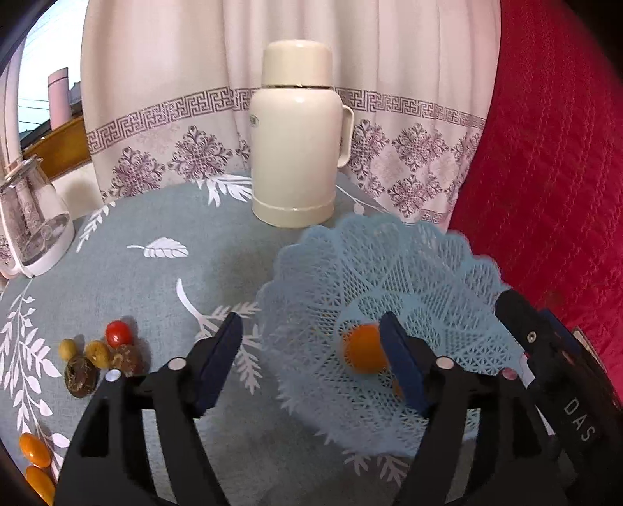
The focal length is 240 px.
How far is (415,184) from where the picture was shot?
67.0 cm

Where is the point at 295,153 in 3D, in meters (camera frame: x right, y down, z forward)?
(-0.017, -0.121, 0.267)

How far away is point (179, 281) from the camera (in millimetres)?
232

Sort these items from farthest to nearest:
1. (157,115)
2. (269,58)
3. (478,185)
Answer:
(478,185)
(157,115)
(269,58)

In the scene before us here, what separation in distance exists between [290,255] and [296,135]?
15.1 cm

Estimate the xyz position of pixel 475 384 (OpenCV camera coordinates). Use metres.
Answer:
(0.058, 0.046, 0.060)

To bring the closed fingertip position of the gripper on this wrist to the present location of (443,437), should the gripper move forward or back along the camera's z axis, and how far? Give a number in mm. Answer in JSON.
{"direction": "back", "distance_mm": 90}

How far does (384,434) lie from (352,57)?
617mm

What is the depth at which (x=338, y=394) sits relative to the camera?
0.510ft

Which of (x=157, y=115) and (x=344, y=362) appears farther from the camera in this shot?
(x=157, y=115)

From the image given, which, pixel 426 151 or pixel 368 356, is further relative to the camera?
pixel 426 151

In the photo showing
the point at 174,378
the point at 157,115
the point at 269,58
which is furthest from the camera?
the point at 157,115

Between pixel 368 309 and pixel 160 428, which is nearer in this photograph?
pixel 160 428

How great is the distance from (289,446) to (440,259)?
22.0cm

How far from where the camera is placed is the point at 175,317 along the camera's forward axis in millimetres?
198

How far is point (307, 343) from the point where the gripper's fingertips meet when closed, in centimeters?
5.8

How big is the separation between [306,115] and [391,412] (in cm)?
29.9

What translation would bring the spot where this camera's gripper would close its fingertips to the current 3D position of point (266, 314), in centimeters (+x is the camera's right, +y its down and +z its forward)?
(-2.8, 0.4, 2.1)

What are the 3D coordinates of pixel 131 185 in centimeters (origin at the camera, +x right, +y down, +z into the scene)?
(-39.1, -15.2, 40.4)

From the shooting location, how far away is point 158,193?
386mm

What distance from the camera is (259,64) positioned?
0.381 meters

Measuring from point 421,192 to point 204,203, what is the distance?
2.098 feet

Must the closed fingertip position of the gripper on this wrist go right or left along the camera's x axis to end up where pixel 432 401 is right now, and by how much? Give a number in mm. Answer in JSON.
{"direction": "right", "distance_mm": 38}

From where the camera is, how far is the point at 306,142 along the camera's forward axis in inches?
10.30

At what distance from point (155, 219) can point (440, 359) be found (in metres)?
0.396

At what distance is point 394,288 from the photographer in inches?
9.29

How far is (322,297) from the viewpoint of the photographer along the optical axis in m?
0.215
